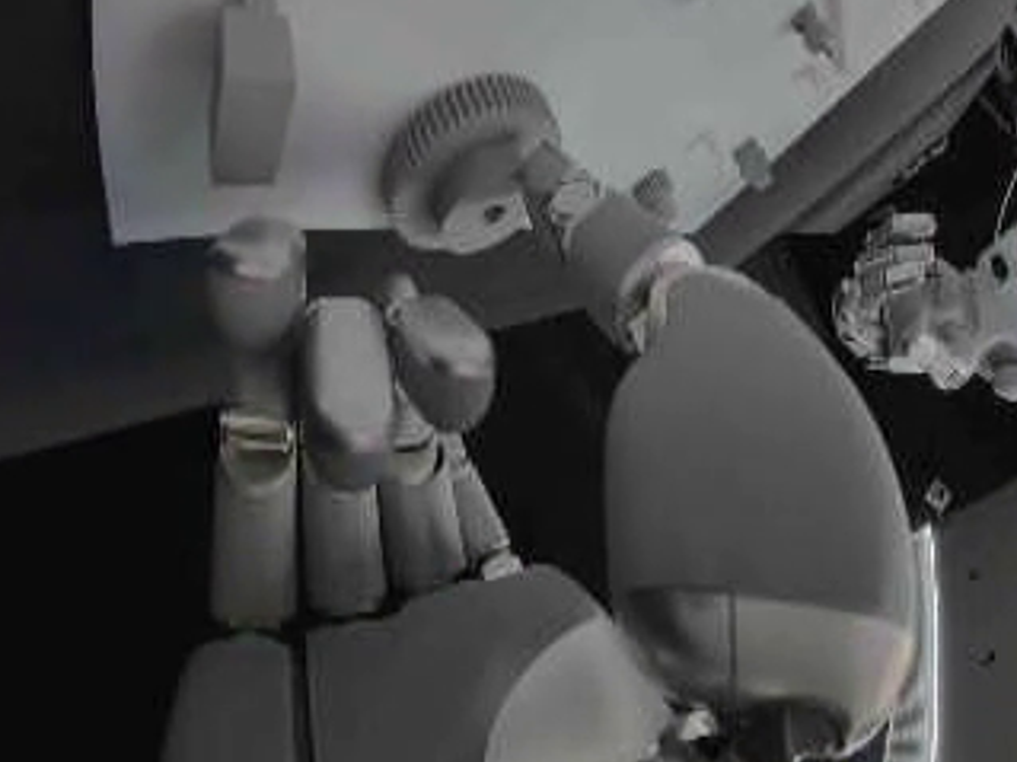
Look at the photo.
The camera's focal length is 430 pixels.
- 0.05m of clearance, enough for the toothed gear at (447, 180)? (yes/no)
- yes
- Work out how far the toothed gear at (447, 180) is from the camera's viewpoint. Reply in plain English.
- The camera is separated from the toothed gear at (447, 180) by 11.7cm.
